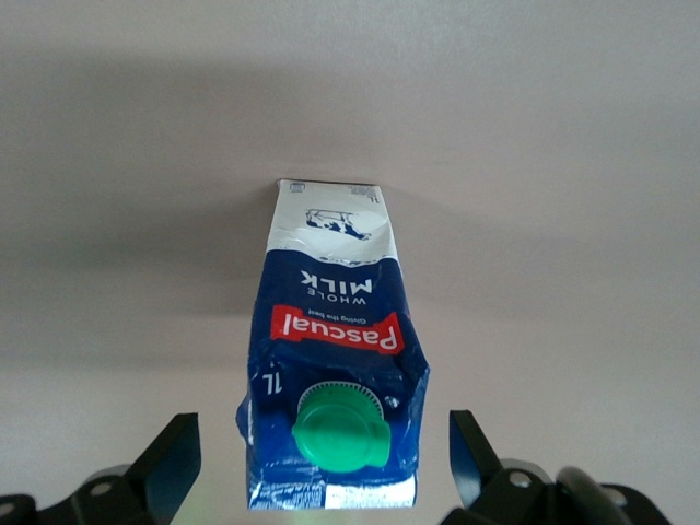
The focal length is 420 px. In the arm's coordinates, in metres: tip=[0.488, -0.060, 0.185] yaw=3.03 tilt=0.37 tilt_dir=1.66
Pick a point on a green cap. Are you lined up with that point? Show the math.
Green cap: at (339, 429)
Where the gripper would land: (324, 418)
Offset right in the picture ≈ 0.005 m
Offset up in the picture ≈ 0.014 m, after correcting for the viewing angle (in raw pixels, the point is below the landing spot)
Picture right, in the arm's axes = (cos(yaw), sin(yaw)) = (cos(3.03), sin(3.03)) = (-0.994, 0.111)
Picture up, in the arm's axes = (-sin(yaw), cos(yaw)) = (-0.111, -0.994)
Move = offset right × picture right + offset up × picture up = 0.005 × (-0.994, 0.111) + 0.014 × (-0.111, -0.994) = (-0.007, -0.013) m
New position = tip + move = (0.488, -0.060) + (-0.007, -0.013) = (0.481, -0.073) m
Distance to move = √((-0.007)² + (-0.013)²) = 0.015 m
Lined up (within 0.02 m)? 0.015 < 0.02, so yes
